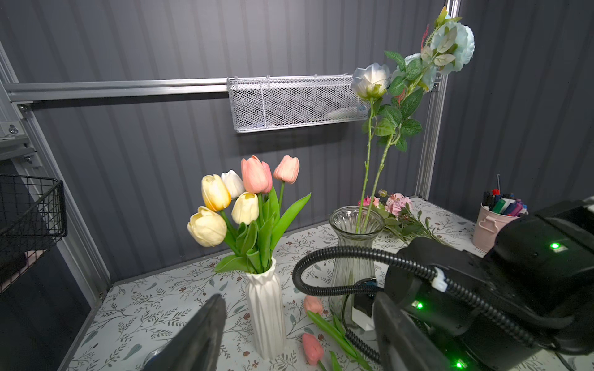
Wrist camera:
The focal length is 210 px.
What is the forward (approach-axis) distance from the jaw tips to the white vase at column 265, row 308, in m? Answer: Approx. 0.155 metres.
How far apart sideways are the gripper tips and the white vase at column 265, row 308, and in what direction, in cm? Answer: Left 5.1 centimetres.
